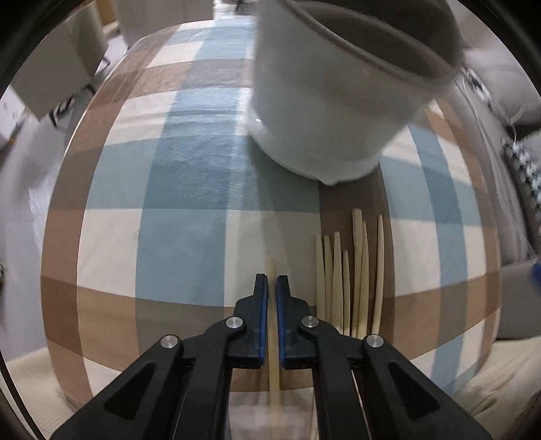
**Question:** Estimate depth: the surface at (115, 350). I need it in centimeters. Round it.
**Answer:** Approximately 11 centimeters.

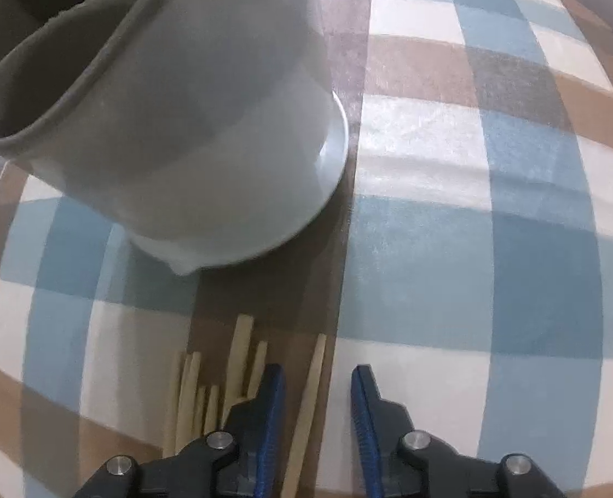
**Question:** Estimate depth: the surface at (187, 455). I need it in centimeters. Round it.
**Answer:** Approximately 6 centimeters.

